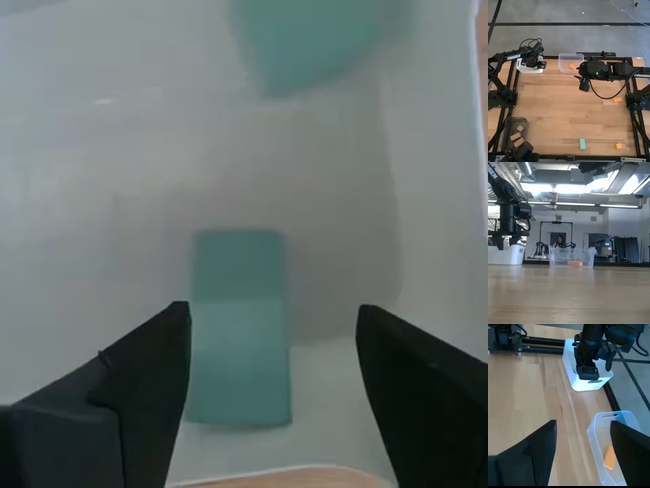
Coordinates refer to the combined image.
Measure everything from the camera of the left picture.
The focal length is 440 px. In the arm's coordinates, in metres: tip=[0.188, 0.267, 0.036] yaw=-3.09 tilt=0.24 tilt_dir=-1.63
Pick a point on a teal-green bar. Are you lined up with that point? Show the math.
Teal-green bar: pixel (239, 325)
Where the gripper would land: (259, 292)
Error right in the image ≈ -0.007 m
Error up in the image ≈ -0.013 m
Image right, in the arm's axes = (cos(yaw), sin(yaw)) = (cos(-3.09), sin(-3.09)) = (-0.999, -0.052)
Image up, in the arm's axes = (-sin(yaw), cos(yaw)) = (0.052, -0.999)
Move = error right × image right + error up × image up = -0.007 × (-0.999, -0.052) + (-0.013) × (0.052, -0.999) = (0.006, 0.013) m
Target = tip + move = (0.188, 0.267) + (0.006, 0.013) = (0.194, 0.280) m
Length of the move = √(0.006² + 0.013²) = 0.014 m
Lined up (within 0.02 m)? 0.014 < 0.02, so yes
